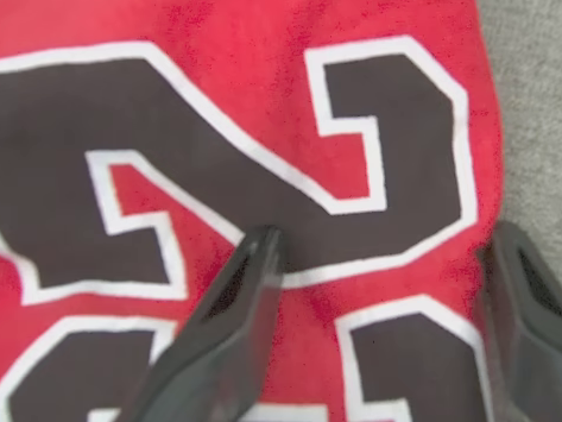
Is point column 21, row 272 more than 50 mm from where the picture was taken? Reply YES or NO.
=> YES.
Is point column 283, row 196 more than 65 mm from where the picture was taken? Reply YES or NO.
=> YES.
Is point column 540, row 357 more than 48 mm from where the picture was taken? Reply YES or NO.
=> YES.
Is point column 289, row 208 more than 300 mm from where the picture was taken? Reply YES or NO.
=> NO.
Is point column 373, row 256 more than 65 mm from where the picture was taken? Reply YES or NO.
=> YES.
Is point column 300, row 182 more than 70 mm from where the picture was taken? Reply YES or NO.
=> YES.
